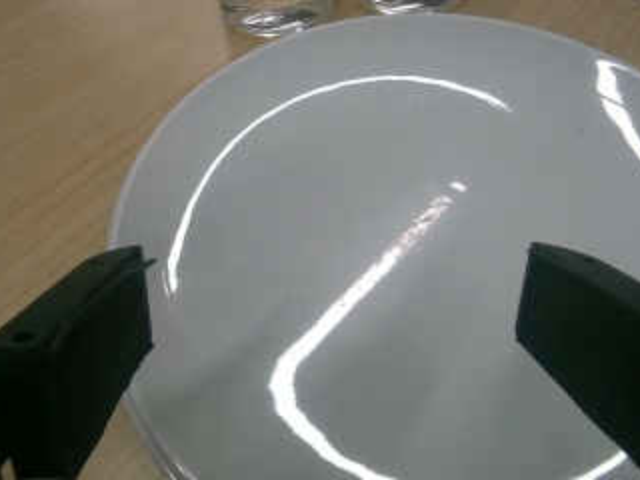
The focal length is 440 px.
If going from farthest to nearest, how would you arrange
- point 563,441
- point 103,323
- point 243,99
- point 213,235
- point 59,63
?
point 59,63 → point 243,99 → point 213,235 → point 563,441 → point 103,323

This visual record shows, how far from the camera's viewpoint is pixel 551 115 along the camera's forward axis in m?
0.173

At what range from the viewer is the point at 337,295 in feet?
0.474

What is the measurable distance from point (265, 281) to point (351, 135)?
0.072m

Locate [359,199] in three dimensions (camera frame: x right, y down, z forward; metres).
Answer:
(0.014, -0.015, 0.164)

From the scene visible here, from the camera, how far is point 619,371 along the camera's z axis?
73mm

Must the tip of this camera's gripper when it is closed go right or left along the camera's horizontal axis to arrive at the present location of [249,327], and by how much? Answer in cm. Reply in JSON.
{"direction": "left", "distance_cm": 2.4}

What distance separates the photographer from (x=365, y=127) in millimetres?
181

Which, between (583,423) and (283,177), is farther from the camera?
(283,177)

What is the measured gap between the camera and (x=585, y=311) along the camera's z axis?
80 millimetres

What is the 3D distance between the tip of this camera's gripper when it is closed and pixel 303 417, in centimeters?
4.4

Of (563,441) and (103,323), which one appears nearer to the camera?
(103,323)

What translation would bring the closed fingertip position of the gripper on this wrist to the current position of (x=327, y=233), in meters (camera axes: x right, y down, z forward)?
(0.001, -0.010, 0.043)

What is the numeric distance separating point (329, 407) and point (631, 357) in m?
0.077

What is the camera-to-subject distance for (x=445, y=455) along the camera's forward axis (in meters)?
0.117

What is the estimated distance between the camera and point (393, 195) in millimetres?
165

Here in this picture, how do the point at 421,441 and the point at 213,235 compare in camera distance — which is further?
the point at 213,235

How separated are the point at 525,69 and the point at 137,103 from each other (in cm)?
17.3

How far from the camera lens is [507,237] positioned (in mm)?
154

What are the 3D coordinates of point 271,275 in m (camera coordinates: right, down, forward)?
(-0.017, 0.012, 0.148)

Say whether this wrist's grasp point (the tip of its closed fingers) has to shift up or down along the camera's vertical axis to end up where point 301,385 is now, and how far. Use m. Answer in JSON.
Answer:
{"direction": "down", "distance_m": 0.035}

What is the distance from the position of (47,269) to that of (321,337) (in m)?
0.108

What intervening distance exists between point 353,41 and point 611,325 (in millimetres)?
157

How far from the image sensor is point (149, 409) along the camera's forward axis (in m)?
0.110

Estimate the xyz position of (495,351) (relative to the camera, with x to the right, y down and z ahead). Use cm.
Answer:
(5.2, 3.3, 13.4)

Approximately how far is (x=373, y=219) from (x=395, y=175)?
2.2 cm

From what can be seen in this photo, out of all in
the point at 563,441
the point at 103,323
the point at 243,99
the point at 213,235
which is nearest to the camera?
the point at 103,323
